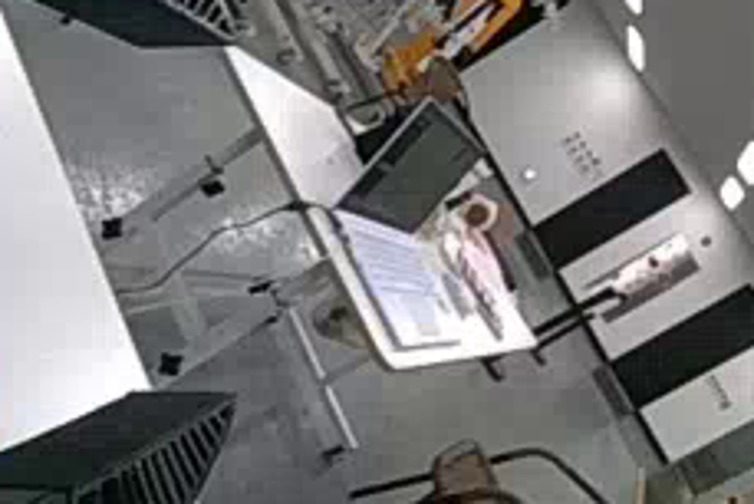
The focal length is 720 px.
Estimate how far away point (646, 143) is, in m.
8.363
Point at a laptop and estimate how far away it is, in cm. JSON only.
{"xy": [429, 156], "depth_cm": 124.3}
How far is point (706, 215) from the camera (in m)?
8.350
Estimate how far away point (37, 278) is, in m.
0.419
